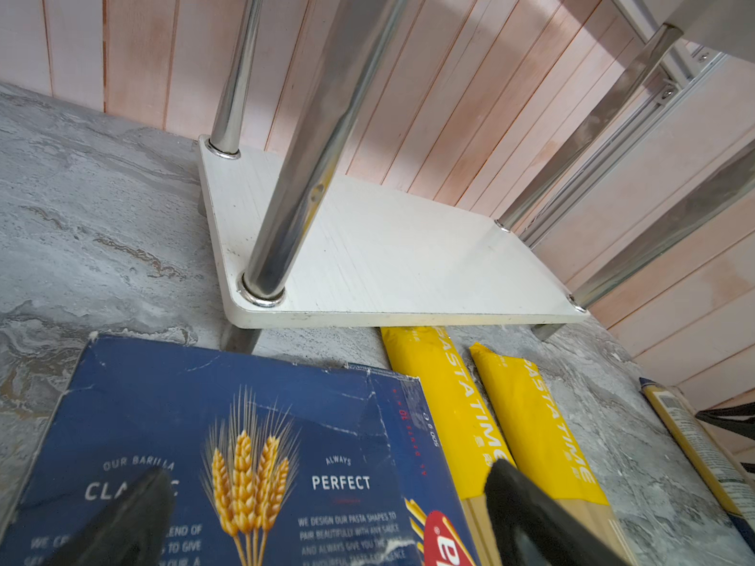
Q1. How far ahead of your fingertips is the Barilla box seen at (x=185, y=423), counting only the way the gripper faces (cm)? No need to be exact.
A1. 3

Q2. Where does the Barilla box seen at (x=185, y=423) sit laterally compared with the fingertips (cm)? No need to be exact.
A2. 6 to the left

